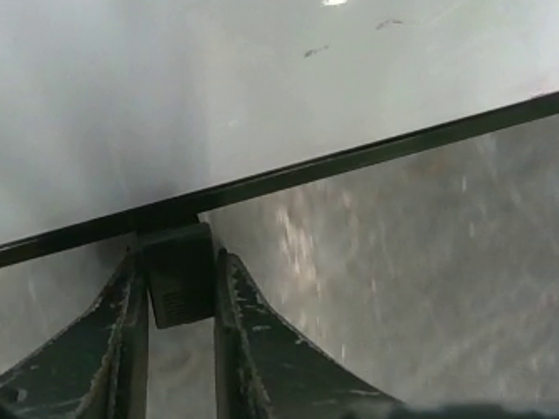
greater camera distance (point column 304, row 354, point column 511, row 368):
point column 511, row 368
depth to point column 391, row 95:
0.152 meters
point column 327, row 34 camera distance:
0.139 meters
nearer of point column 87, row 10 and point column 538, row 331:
point column 87, row 10
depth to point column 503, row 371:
0.177 meters
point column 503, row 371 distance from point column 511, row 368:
0.002 meters
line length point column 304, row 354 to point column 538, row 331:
0.106 meters
